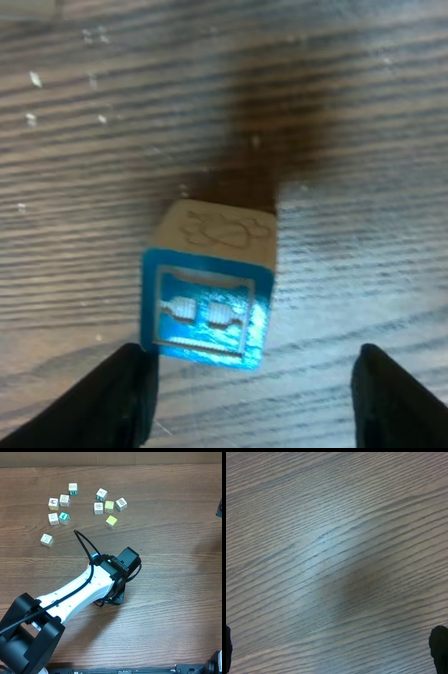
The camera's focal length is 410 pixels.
the bright blue printed cube @ (208, 299) L-R distance from jaws (centimetres):
left by 0.6
EE vertical move in image to aim at the bright blue printed cube @ (208, 299):
up
sensor-to-bright blue printed cube @ (208, 299) distance (centimetres):
8.7
